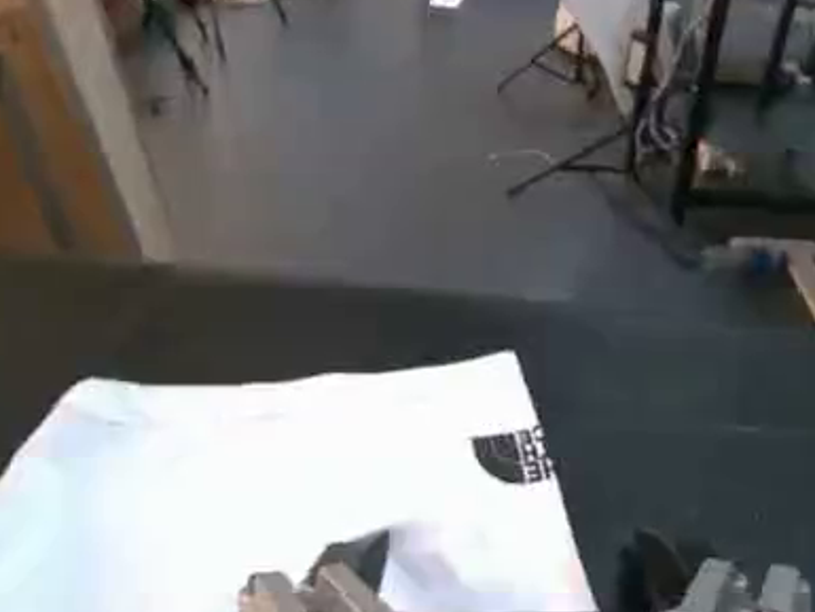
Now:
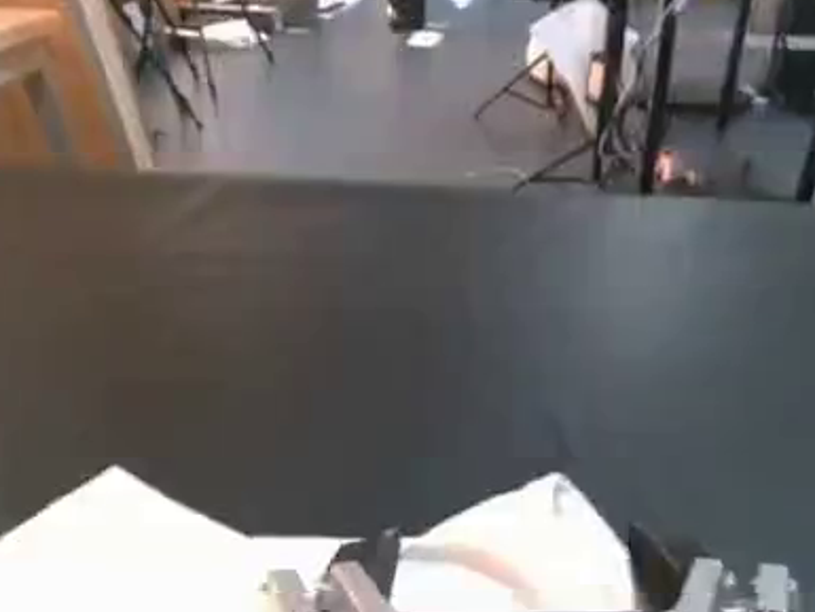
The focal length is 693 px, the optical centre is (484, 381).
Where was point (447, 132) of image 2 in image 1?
[469, 107]
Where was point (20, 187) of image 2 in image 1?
out of view
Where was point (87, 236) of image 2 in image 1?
out of view
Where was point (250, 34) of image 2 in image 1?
out of view
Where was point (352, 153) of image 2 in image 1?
[368, 128]
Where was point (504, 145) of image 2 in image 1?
[530, 123]
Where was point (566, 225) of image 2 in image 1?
[672, 398]
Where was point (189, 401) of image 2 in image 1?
out of view
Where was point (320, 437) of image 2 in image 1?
out of view
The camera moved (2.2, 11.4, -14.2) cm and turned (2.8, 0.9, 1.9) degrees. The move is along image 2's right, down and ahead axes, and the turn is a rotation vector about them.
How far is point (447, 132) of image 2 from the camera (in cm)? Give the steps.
Match in image 1: (469, 107)
Lens distortion: small
With the camera's turn undone = (469, 107) rotated by (-2.8, -0.9, -1.9) degrees = (450, 146)
Disparity in y = 146 − 132 = 14 px
Pixels from centre = 146 − 381 = -235 px
Depth = (focal length × move down − pixels from centre × move ahead) ÷ disparity = (693 × 11.4 − (-235) × (-14.2)) ÷ 14 = (7900.2 − 3337) ÷ 14 = 4563.2 ÷ 14 = 325.9 cm
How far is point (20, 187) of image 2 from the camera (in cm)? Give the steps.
Match in image 1: out of view, so can't triangulate
Depth ≈ 47.0 cm
